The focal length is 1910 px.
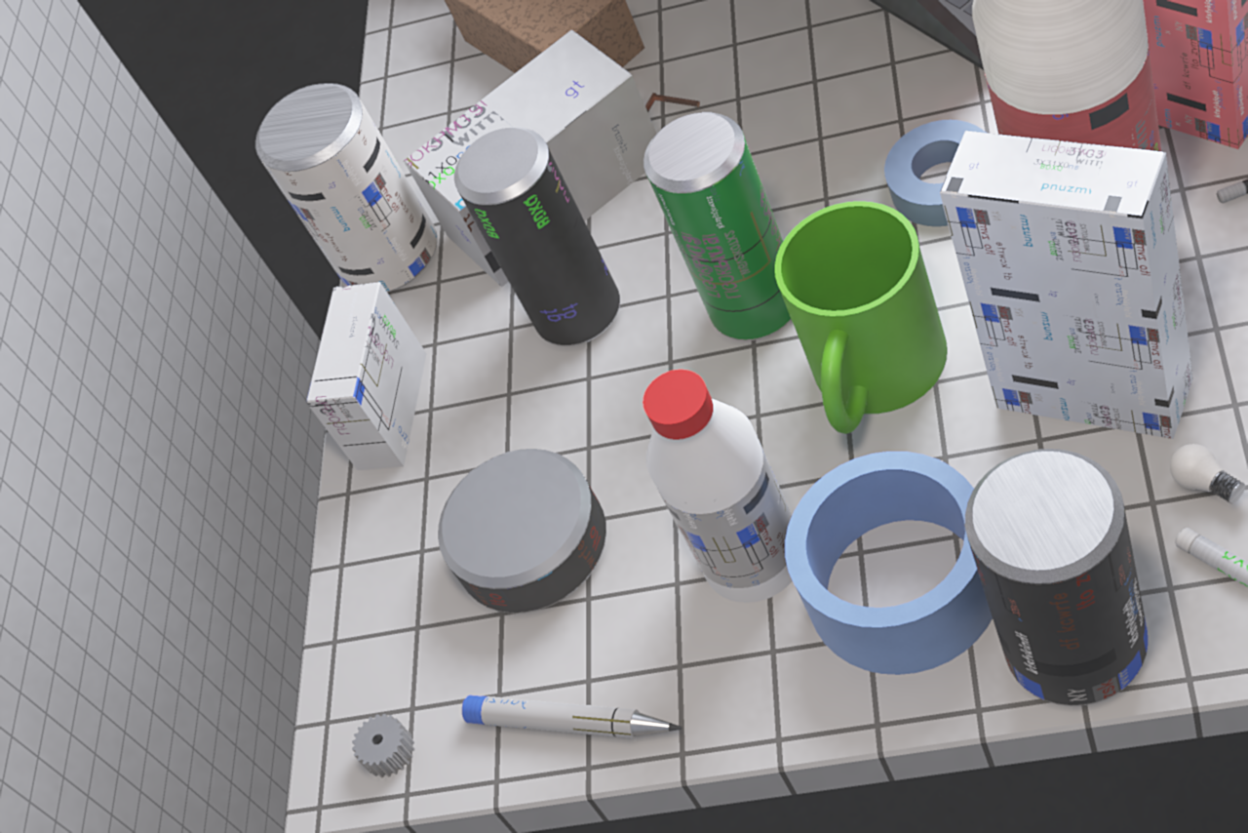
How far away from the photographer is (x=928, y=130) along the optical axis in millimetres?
1077

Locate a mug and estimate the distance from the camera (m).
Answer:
[874,337], 0.949 m

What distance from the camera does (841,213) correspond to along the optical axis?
97.7cm

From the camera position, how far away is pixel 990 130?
108.9 cm

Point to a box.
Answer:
(367, 376)

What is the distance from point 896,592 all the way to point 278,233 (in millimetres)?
1841

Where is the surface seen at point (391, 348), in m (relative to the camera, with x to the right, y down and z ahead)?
(-0.131, -0.038, 1.076)

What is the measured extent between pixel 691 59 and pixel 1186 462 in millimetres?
442

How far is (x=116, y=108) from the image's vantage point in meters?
1.698

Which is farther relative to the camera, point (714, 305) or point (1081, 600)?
point (714, 305)

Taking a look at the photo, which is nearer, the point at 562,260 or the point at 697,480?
the point at 697,480

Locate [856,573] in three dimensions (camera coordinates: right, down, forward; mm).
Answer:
(116, 78, 950)

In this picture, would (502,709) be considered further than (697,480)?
Yes

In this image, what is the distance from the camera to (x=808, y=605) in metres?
0.898

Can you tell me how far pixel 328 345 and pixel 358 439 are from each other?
55 mm

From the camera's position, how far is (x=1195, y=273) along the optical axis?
38.98 inches

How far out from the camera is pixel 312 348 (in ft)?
6.655

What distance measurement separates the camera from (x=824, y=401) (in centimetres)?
94.1

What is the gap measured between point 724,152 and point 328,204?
0.853ft
